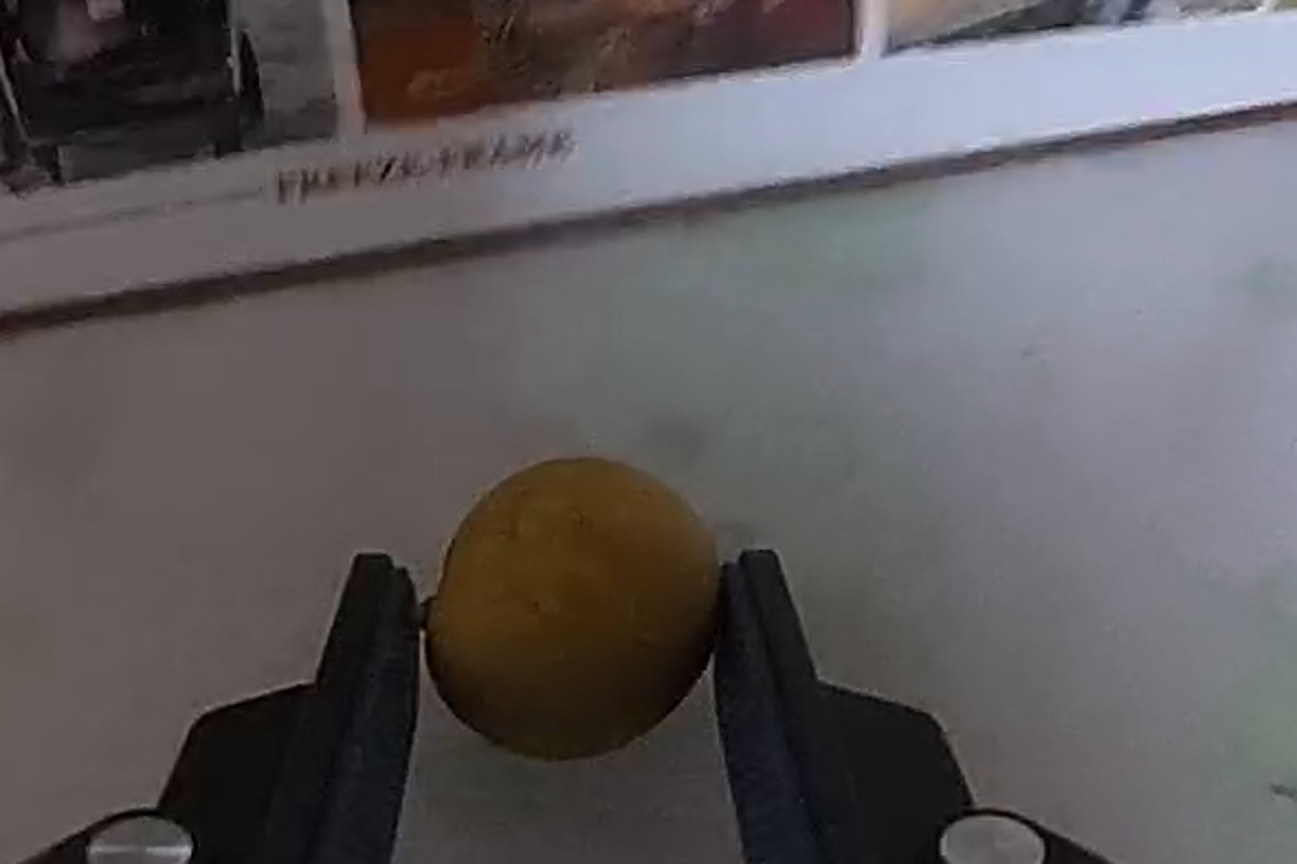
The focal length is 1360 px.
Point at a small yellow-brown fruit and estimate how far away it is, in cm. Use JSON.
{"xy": [572, 607], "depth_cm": 11.2}
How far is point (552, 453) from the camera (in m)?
0.15
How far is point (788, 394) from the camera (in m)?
0.16
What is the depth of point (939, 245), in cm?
17.2
